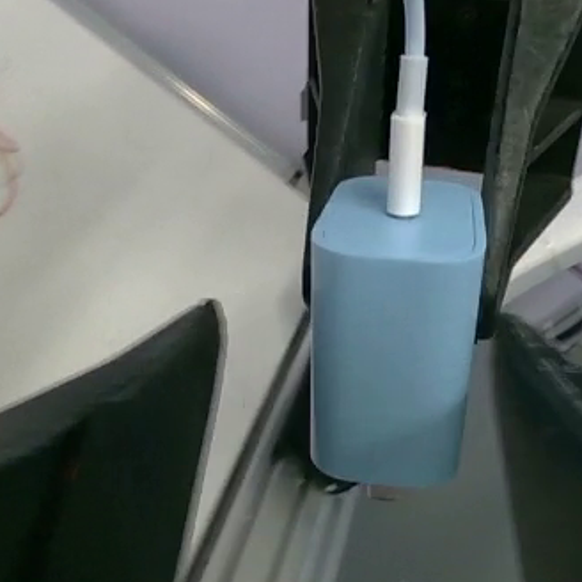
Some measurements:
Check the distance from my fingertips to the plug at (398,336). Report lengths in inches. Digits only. 1.8
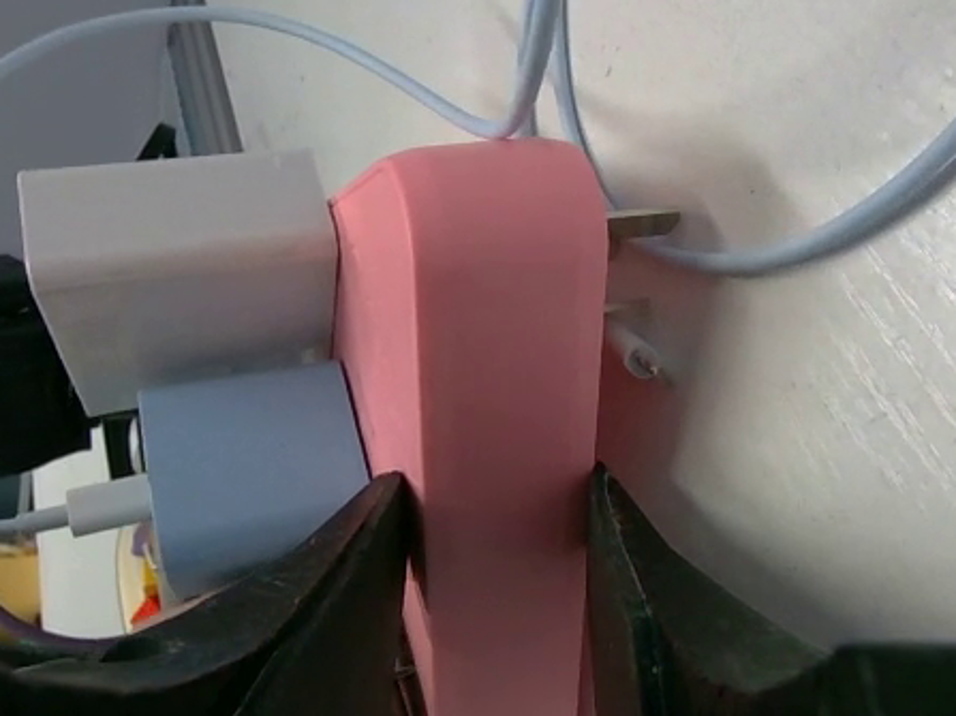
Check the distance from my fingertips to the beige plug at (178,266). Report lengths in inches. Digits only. 2.9
